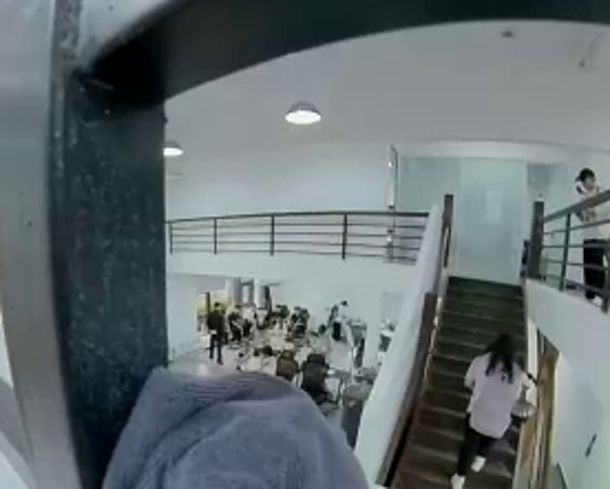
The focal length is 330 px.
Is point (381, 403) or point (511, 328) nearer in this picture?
point (381, 403)

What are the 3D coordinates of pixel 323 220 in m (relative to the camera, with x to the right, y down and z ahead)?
(0.385, -0.499, 7.247)

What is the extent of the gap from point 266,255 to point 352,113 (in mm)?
3336

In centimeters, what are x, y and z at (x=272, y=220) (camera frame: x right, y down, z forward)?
(-68.8, -54.3, 760.9)

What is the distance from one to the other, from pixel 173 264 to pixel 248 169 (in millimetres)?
3234

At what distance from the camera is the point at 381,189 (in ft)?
23.386

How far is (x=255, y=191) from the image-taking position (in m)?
8.049

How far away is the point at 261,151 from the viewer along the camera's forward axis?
808.2 cm

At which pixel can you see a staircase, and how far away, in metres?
(454,372), 4.262 metres

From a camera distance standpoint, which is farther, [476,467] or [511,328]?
[511,328]

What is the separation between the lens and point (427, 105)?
6195 millimetres

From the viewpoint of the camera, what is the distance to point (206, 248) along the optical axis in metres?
8.368

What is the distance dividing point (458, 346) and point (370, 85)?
4.657 meters

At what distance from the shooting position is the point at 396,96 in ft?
20.775

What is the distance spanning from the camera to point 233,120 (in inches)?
289.01

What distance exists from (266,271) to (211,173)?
3.032 m

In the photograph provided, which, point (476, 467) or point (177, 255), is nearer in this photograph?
point (476, 467)

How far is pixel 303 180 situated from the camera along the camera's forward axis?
7635 millimetres

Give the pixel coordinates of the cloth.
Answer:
(230, 481)
